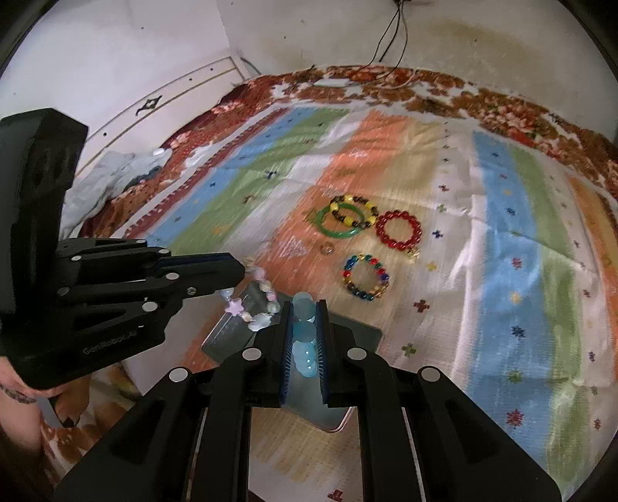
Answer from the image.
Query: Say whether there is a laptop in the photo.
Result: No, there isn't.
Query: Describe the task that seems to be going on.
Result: Beaded jewelry seems to be being moved between the striped cloth and a grey tray using two grippers.
Query: Need depth of the grey tray located at (361, 332) from the camera. Use a full sentence.
Result: The scene depth at the grey tray located at (361, 332) is 182 mm.
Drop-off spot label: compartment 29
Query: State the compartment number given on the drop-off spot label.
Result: Compartment 29
Query: What's the distance to point (306, 336) from the camera position? Use a full sentence.
Result: Point (306, 336) appears at a camera distance of 117 mm.
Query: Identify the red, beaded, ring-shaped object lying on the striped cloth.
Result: It is a red beaded bracelet.
Query: Estimate how far from the lens point (239, 275) is. Use a full sentence.
Result: From where the picture was taken, point (239, 275) is about 142 mm away.
